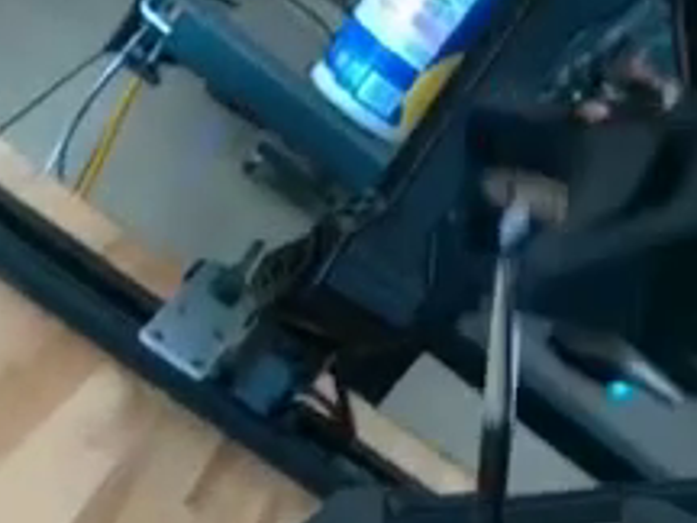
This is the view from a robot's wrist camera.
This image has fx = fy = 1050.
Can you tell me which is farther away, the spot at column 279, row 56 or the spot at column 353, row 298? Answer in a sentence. Of the spot at column 279, row 56 and the spot at column 353, row 298, the one sitting further away is the spot at column 279, row 56.
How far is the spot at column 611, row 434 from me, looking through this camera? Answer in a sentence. Looking through the camera, the spot at column 611, row 434 is about 99 cm away.
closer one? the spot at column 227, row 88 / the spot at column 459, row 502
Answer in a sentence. Of the spot at column 227, row 88 and the spot at column 459, row 502, the lower depth value goes to the spot at column 459, row 502.
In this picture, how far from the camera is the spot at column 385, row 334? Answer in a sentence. As far as I can tell, the spot at column 385, row 334 is 65 cm from the camera.
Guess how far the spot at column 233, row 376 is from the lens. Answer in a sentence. Measured from the camera, the spot at column 233, row 376 is 69 cm away.
